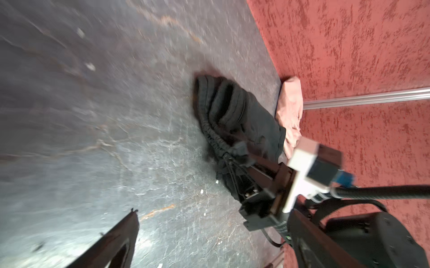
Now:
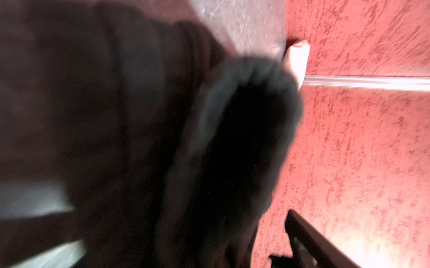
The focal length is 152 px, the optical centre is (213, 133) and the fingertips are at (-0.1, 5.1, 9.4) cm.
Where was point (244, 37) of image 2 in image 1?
[239, 82]
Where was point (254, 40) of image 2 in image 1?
[245, 82]
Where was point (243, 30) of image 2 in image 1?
[237, 79]
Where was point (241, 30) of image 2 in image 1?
[236, 79]
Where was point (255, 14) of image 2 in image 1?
[243, 70]
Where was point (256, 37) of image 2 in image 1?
[247, 81]
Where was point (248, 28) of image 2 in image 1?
[240, 77]
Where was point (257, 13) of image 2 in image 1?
[245, 69]
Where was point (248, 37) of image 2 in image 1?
[241, 82]
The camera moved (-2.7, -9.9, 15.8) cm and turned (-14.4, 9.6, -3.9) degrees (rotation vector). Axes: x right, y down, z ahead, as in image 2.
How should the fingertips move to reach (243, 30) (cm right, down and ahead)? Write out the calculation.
Match in image 1: (237, 79)
Lens distortion: small
Without the rotation = (237, 79) rotated by (14.4, -9.6, 3.9) degrees = (218, 33)
Shift in x = 218 − 243 = -25 px
Pixels from centre = 218 − 213 = 5 px
Depth = (focal length × move right − pixels from centre × move ahead) ÷ shift = (152 × (-2.7) − 5 × 15.8) ÷ (-25) = (-410.4 − 79) ÷ (-25) = -489.4 ÷ (-25) = 19.6 cm
Right of the camera ≈ 3.9 cm
Down from the camera ≈ -12.5 cm
Offset = (right, down, depth) − fingertips = (3.9, -12.5, 19.6) − (-0.1, 5.1, 9.4) = (4.0, -17.6, 10.2) cm
Would closing now pinch that exact spot? no
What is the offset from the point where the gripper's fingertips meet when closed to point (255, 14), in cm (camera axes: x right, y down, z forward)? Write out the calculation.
Match in image 1: (243, 70)
Lens distortion: small
Without the rotation = (243, 70) rotated by (14.4, -9.6, 3.9) degrees = (226, 23)
Shift in x = 226 − 255 = -29 px
Pixels from centre = 226 − 213 = 13 px
Depth = (focal length × move right − pixels from centre × move ahead) ÷ shift = (152 × (-2.7) − 13 × 15.8) ÷ (-29) = (-410.4 − 205.4) ÷ (-29) = -615.8 ÷ (-29) = 21.2 cm
Right of the camera ≈ 5.9 cm
Down from the camera ≈ -15.6 cm
Offset = (right, down, depth) − fingertips = (5.9, -15.6, 21.2) − (-0.1, 5.1, 9.4) = (6.0, -20.7, 11.8) cm
Would closing now pinch that exact spot? no
